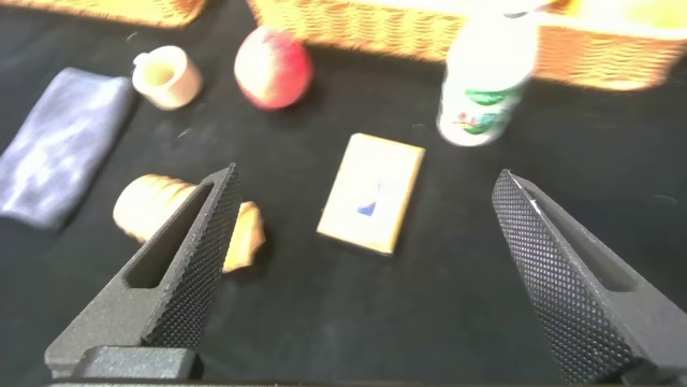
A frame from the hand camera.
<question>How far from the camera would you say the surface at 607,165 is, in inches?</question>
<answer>Approximately 11.0 inches.</answer>
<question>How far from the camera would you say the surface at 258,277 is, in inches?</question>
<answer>Approximately 12.3 inches.</answer>
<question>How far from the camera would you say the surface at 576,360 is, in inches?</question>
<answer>Approximately 3.1 inches.</answer>
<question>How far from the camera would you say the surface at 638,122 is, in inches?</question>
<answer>Approximately 11.3 inches.</answer>
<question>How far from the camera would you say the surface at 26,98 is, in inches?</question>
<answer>Approximately 17.6 inches.</answer>
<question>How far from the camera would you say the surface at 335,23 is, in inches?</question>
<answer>Approximately 13.5 inches.</answer>
